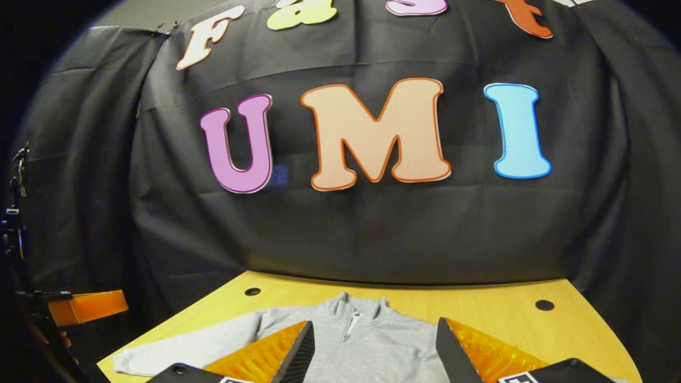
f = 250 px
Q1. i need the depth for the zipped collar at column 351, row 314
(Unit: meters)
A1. 0.521

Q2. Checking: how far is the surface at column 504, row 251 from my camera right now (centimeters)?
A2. 54.7

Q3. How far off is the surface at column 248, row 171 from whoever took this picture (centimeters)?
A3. 68.5

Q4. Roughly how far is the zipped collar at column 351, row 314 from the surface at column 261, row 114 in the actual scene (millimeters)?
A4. 639

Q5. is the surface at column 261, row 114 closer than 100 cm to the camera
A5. yes

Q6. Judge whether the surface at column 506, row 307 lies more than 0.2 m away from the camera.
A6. yes

